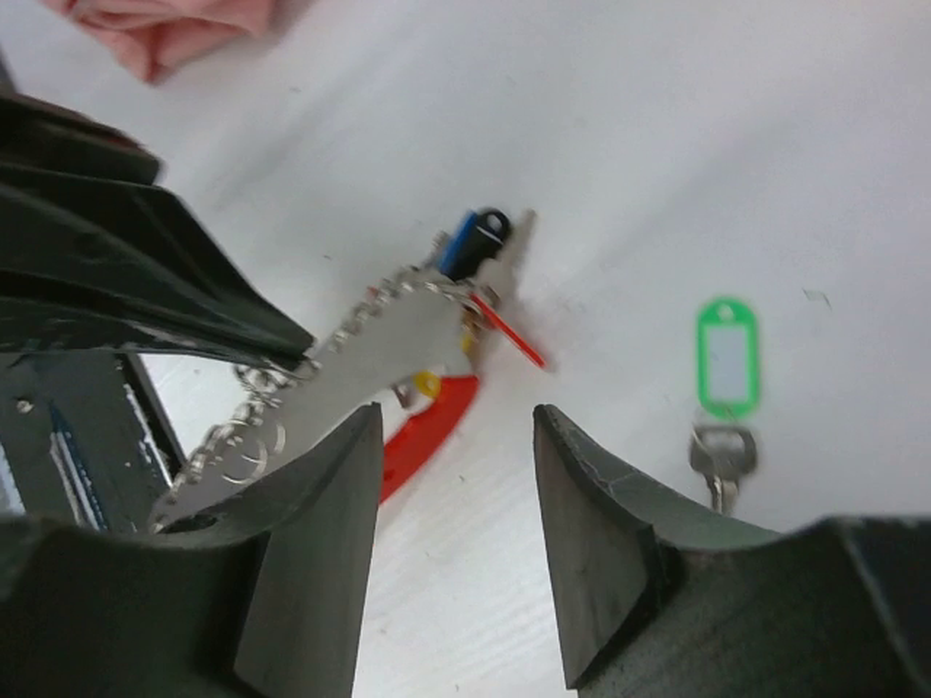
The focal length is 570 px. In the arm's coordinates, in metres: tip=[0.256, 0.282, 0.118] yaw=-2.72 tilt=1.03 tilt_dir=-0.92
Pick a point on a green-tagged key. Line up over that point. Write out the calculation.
Green-tagged key: pixel (729, 330)
Where the gripper would land: (546, 411)
Offset right in the picture ≈ 0.076 m
Offset up in the picture ≈ 0.033 m
Picture right, in the arm's axes = (cos(yaw), sin(yaw)) = (cos(-2.72), sin(-2.72)) = (-0.912, -0.409)
Picture up, in the arm's axes = (-sin(yaw), cos(yaw)) = (0.409, -0.912)
Move = offset right * picture right + offset up * picture up = 0.076 * (-0.912, -0.409) + 0.033 * (0.409, -0.912) = (-0.056, -0.061) m
Goal = tip + move = (0.256, 0.282) + (-0.056, -0.061) = (0.200, 0.221) m
Distance to move = sqrt((-0.056)^2 + (-0.061)^2) = 0.083 m
Already lined up (within 0.02 m)? 0.083 >= 0.02, so no
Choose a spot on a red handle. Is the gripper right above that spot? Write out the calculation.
Red handle: pixel (425, 432)
Where the gripper would land: (546, 411)
Offset right in the picture ≈ -0.050 m
Offset up in the picture ≈ -0.009 m
Picture right, in the arm's axes = (cos(yaw), sin(yaw)) = (cos(-2.72), sin(-2.72)) = (-0.912, -0.409)
Picture up, in the arm's axes = (-sin(yaw), cos(yaw)) = (0.409, -0.912)
Move = offset right * picture right + offset up * picture up = -0.050 * (-0.912, -0.409) + (-0.009) * (0.409, -0.912) = (0.042, 0.029) m
Goal = tip + move = (0.256, 0.282) + (0.042, 0.029) = (0.298, 0.311) m
Distance to move = sqrt(0.042^2 + 0.029^2) = 0.051 m
Lined up (within 0.02 m)? 0.051 >= 0.02, so no
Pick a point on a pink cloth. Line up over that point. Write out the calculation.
Pink cloth: pixel (153, 35)
Where the gripper would land: (546, 411)
Offset right in the picture ≈ -0.229 m
Offset up in the picture ≈ 0.221 m
Picture right, in the arm's axes = (cos(yaw), sin(yaw)) = (cos(-2.72), sin(-2.72)) = (-0.912, -0.409)
Picture up, in the arm's axes = (-sin(yaw), cos(yaw)) = (0.409, -0.912)
Move = offset right * picture right + offset up * picture up = -0.229 * (-0.912, -0.409) + 0.221 * (0.409, -0.912) = (0.299, -0.108) m
Goal = tip + move = (0.256, 0.282) + (0.299, -0.108) = (0.555, 0.174) m
Distance to move = sqrt(0.299^2 + (-0.108)^2) = 0.318 m
Already lined up (within 0.02 m)? 0.318 >= 0.02, so no
